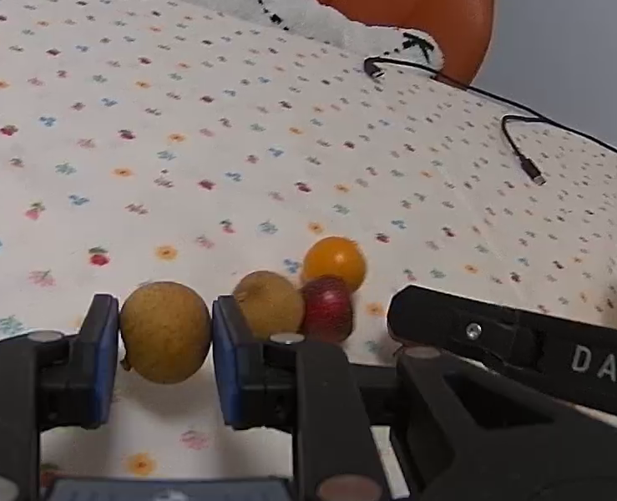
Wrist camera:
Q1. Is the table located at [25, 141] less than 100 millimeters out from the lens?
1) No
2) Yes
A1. 1

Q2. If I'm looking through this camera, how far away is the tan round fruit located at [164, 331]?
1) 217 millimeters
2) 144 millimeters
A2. 2

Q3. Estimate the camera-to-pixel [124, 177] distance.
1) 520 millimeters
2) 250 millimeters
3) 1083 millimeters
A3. 2

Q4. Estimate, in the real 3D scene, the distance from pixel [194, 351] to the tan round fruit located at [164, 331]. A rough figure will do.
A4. 9 millimeters

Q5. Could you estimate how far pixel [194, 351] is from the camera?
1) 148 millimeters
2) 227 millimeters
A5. 1

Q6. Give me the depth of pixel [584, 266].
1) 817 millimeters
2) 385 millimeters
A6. 2

